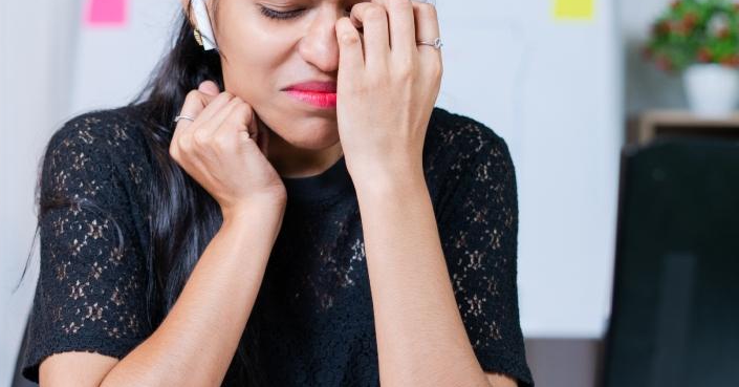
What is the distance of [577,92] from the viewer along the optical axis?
2752mm

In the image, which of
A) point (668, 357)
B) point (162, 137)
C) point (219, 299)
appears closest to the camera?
point (668, 357)

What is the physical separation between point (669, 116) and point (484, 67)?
0.51m

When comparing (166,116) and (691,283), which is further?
(166,116)

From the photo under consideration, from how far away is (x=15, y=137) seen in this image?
2.91 m

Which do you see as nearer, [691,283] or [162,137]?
[691,283]

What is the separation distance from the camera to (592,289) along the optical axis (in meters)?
2.71

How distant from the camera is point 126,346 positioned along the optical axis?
103 centimetres

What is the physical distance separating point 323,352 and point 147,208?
9.2 inches

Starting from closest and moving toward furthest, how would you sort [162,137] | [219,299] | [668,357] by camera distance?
[668,357], [219,299], [162,137]

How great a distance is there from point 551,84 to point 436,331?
1803 millimetres

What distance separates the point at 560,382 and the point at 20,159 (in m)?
1.51

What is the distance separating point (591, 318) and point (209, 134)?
1.77 m

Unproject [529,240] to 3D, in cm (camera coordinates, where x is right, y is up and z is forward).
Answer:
(36, -11, 269)

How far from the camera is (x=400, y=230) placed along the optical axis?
3.40 feet

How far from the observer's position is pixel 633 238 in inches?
23.2

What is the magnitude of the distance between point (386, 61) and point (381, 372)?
281mm

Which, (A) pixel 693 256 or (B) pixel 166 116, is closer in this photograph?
(A) pixel 693 256

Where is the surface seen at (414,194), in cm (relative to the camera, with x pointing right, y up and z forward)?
(4, 0, 106)

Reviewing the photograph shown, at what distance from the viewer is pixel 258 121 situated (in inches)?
46.4

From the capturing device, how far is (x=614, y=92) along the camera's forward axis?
2765 millimetres

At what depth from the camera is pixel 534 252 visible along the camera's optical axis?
2.69 meters

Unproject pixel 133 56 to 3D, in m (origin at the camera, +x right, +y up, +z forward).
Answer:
(-0.55, 0.32, 2.67)
